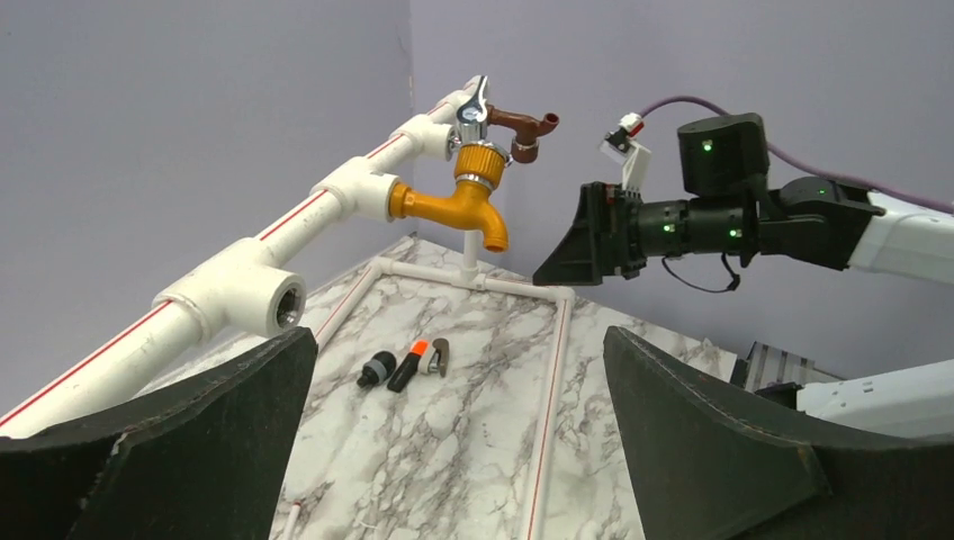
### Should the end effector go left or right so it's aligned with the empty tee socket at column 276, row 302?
left

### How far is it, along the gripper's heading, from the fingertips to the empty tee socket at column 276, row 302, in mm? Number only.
74

